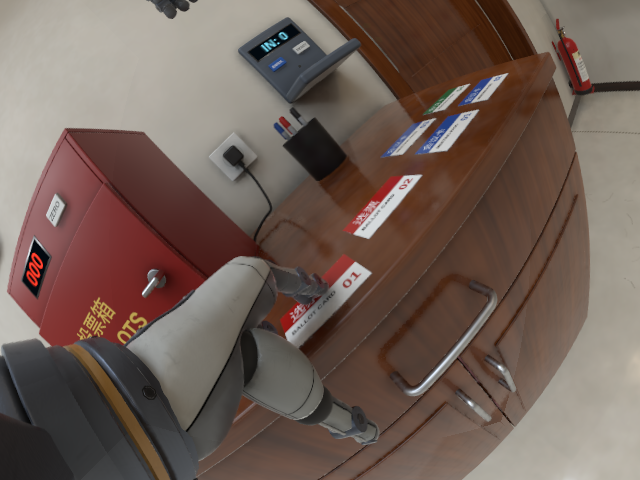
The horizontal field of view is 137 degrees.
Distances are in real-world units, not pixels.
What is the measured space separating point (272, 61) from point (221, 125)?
199 millimetres

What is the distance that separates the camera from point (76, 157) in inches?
7.49

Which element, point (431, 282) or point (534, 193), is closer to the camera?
point (431, 282)

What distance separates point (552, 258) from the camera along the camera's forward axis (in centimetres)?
29.9

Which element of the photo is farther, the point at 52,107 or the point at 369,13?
the point at 369,13

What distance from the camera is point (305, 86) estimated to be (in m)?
0.469

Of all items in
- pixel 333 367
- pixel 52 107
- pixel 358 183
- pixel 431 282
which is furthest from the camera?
pixel 52 107

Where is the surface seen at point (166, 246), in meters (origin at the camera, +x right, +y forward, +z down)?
(-0.151, 0.235, 0.006)

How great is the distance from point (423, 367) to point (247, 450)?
20.0cm

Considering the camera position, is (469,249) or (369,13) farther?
(369,13)

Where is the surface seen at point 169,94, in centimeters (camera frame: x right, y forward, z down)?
(-35.5, 49.8, -34.3)

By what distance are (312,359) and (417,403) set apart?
179mm

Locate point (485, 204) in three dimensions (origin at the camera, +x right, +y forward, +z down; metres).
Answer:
(0.161, 0.225, -0.034)

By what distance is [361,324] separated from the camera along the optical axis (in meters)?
0.188

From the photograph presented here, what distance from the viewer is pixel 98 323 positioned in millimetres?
244

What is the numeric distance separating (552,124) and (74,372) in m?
0.481

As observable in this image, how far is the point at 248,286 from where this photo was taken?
11.2 centimetres

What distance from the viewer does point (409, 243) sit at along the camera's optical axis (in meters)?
0.190

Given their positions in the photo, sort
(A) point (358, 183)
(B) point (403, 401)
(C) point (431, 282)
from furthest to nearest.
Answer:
(A) point (358, 183)
(B) point (403, 401)
(C) point (431, 282)

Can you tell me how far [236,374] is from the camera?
0.075m

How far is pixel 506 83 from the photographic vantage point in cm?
24.6

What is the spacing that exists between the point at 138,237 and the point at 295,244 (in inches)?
7.86

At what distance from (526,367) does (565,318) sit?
16.5cm
